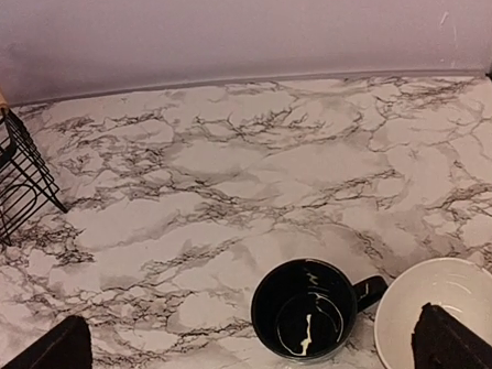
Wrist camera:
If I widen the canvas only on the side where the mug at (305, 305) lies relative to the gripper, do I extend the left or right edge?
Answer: right
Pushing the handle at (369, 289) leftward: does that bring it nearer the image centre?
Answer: yes
